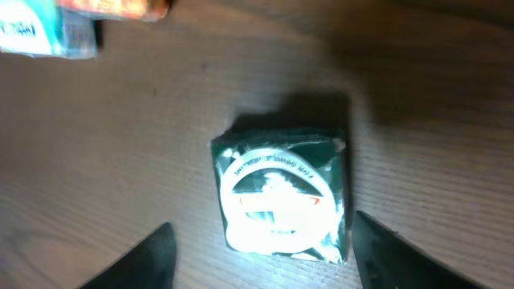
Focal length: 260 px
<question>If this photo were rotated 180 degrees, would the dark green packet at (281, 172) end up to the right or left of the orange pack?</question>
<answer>left</answer>
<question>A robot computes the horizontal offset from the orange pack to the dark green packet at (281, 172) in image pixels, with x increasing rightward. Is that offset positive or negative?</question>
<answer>positive</answer>
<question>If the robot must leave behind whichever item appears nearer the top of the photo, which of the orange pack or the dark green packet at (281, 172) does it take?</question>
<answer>the dark green packet</answer>
